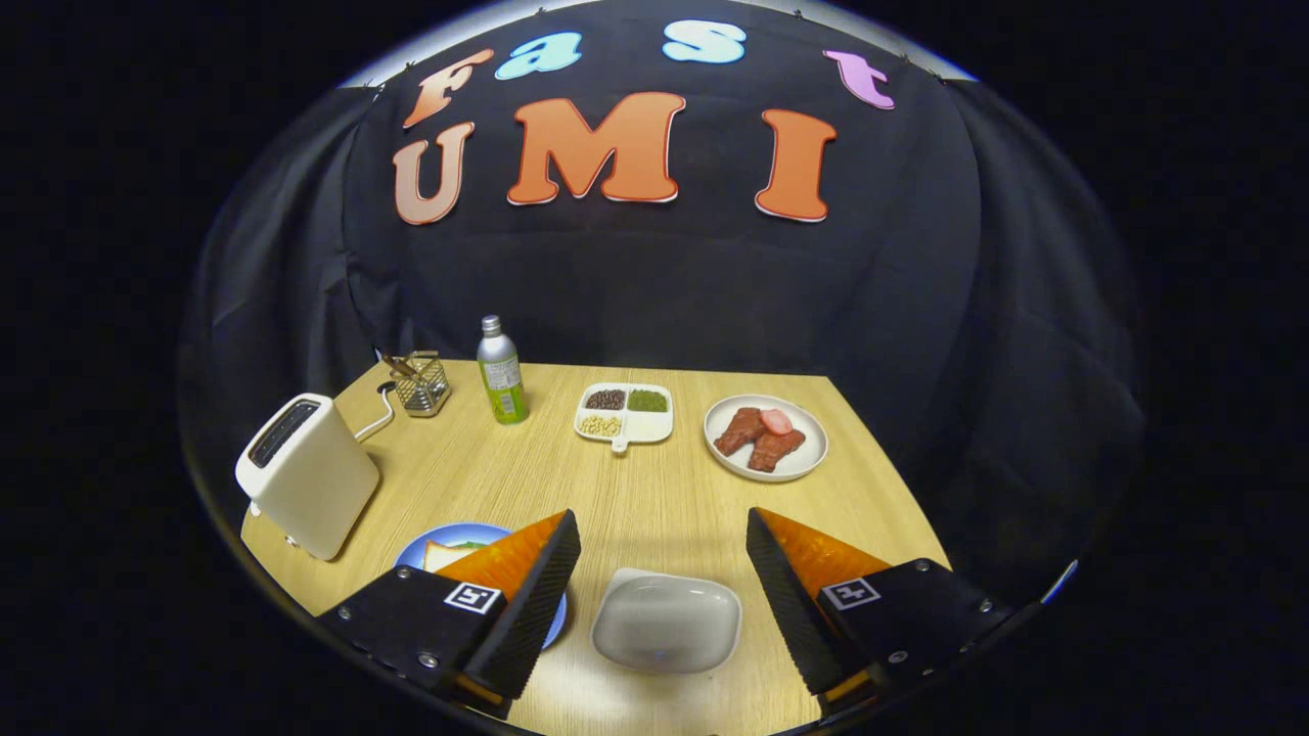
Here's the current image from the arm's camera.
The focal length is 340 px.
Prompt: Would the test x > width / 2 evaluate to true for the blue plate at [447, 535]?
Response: no

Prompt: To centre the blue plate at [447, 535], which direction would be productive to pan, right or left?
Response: left

